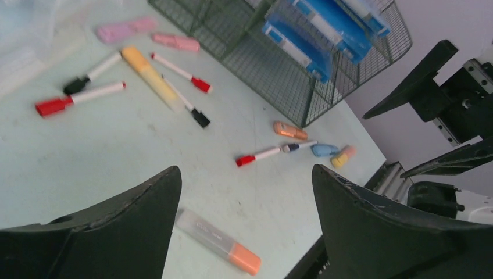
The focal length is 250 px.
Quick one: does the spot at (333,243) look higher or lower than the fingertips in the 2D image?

Lower

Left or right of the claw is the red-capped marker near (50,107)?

Left

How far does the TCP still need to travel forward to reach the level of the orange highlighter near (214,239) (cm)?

1.7 cm

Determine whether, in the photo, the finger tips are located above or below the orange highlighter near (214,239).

Above

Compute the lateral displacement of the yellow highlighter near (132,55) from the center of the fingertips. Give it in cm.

16.5 cm to the left

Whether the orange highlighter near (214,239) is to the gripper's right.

No

